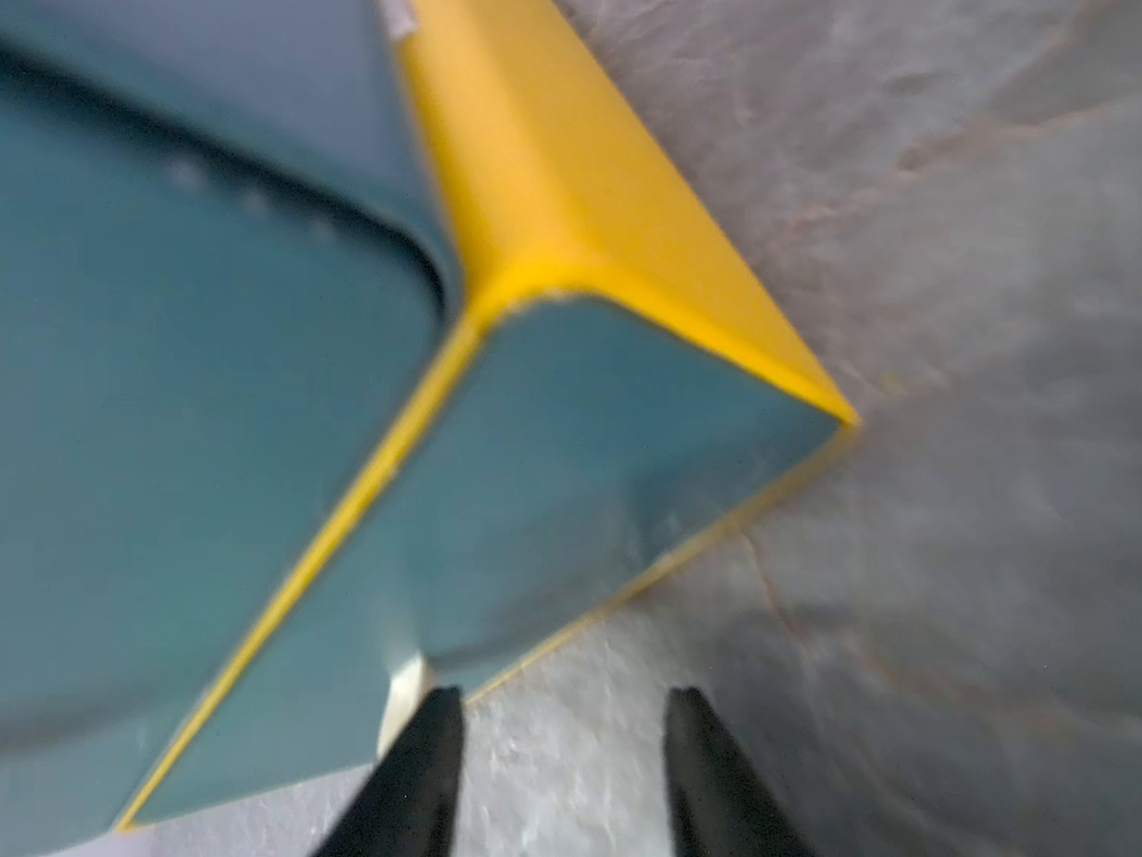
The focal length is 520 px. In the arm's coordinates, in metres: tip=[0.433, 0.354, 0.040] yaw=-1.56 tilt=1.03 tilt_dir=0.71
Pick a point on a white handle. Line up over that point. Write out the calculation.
White handle: pixel (405, 688)
Going straight down, the gripper lands at: (643, 703)
Gap right in the image ≈ -0.027 m
Gap up in the image ≈ 0.003 m
Image right, in the arm's axes = (cos(yaw), sin(yaw)) = (cos(-1.56), sin(-1.56)) = (0.011, -1.000)
Image up, in the arm's axes = (-sin(yaw), cos(yaw)) = (1.000, 0.011)
Move = gap right · image right + gap up · image up = -0.027 · (0.011, -1.000) + 0.003 · (1.000, 0.011) = (0.003, 0.027) m
Goal = tip + move = (0.433, 0.354) + (0.003, 0.027) = (0.436, 0.381) m
Distance to move = √(0.003² + 0.027²) = 0.027 m
Lined up already (within 0.02 m)? 0.027 ≥ 0.02, so no
